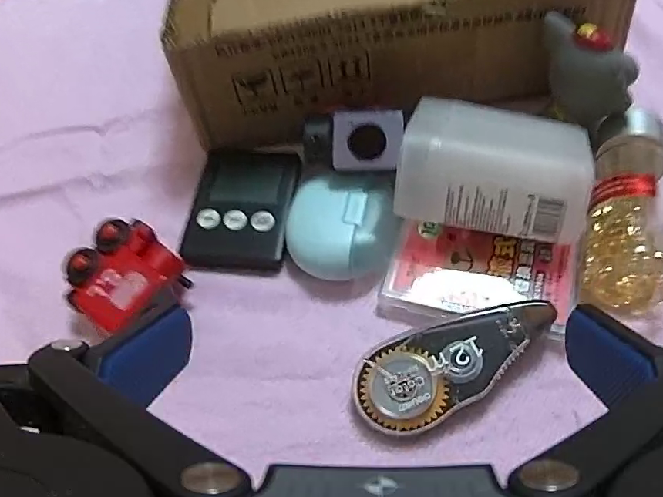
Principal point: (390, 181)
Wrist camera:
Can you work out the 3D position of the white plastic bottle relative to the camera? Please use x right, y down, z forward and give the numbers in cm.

[4.6, -0.1, 23.6]

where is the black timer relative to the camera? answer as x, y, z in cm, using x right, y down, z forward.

[-7.0, 1.6, 27.9]

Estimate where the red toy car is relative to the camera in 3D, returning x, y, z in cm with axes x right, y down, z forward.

[-11.4, 4.6, 23.1]

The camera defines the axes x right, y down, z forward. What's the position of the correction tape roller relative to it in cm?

[2.7, 7.6, 21.6]

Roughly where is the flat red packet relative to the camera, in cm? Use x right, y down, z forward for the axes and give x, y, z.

[3.8, 4.5, 24.8]

